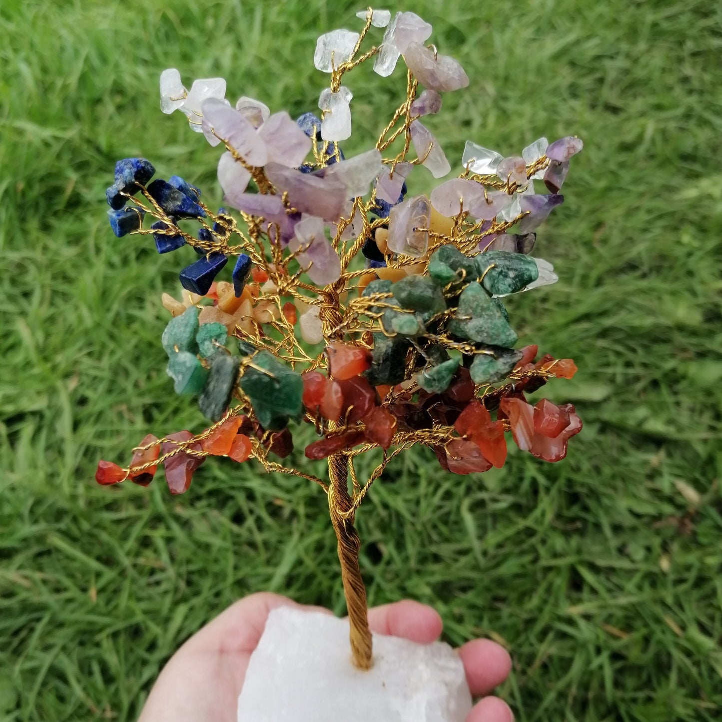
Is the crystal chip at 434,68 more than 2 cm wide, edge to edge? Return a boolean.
false
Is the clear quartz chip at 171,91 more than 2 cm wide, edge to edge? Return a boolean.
false
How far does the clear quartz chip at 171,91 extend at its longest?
1.1 cm
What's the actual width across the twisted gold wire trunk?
0.5 cm
